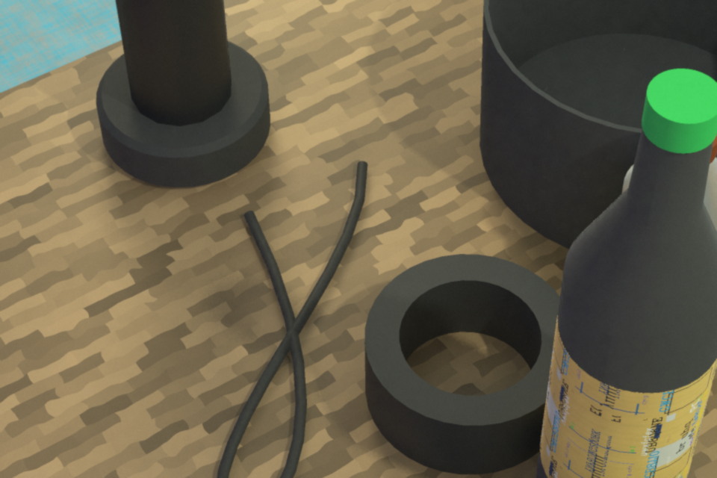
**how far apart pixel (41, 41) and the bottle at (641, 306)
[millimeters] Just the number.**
1740

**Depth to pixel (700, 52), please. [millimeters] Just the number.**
1101

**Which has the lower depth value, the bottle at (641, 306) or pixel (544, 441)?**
bottle at (641, 306)

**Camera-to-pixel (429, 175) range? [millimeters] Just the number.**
1042

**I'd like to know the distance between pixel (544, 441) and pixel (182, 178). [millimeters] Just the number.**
299

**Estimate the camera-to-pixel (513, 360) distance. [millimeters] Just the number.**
953

